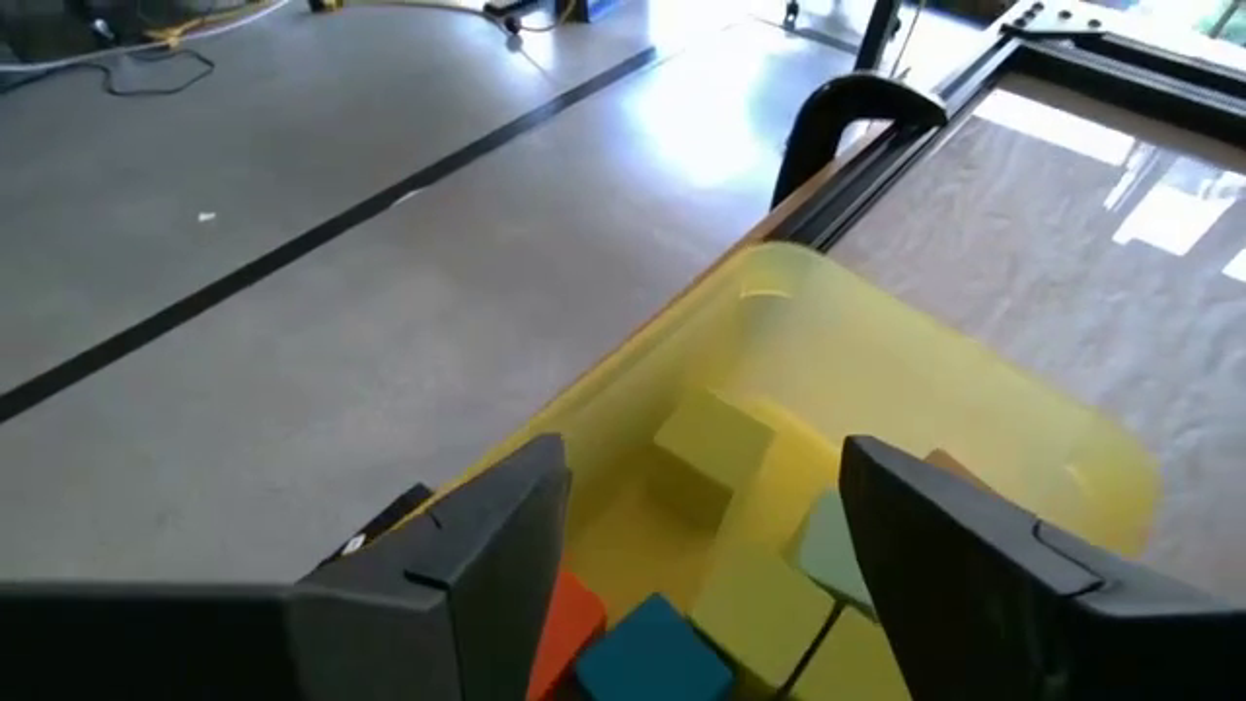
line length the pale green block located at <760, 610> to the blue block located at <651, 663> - 0.032 metres
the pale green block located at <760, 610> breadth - 0.030 metres
